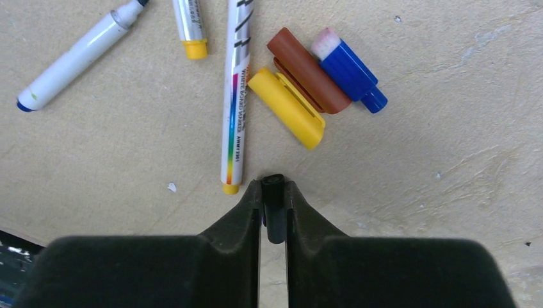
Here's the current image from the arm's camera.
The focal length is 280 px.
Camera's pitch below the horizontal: 63°
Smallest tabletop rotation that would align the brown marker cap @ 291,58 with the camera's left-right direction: 45°
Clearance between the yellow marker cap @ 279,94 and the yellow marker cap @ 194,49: 2.1 cm
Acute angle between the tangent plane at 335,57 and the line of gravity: 89°
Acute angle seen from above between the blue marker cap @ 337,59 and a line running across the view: 43°
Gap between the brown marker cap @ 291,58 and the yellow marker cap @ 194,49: 2.6 cm
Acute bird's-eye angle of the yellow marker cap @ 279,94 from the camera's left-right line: 45°
